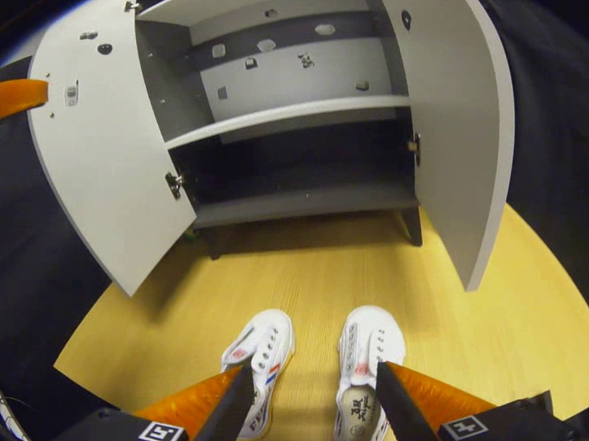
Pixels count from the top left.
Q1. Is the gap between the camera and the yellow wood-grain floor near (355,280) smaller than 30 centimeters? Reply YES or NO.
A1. NO.

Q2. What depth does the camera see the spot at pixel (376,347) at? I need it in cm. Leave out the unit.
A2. 26.0

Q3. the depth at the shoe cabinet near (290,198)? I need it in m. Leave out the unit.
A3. 0.539

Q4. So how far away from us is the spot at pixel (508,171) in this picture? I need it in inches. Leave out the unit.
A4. 6.3

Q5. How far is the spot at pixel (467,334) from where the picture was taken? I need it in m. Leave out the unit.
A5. 0.299

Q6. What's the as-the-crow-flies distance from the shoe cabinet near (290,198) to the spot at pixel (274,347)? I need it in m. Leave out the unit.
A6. 0.333

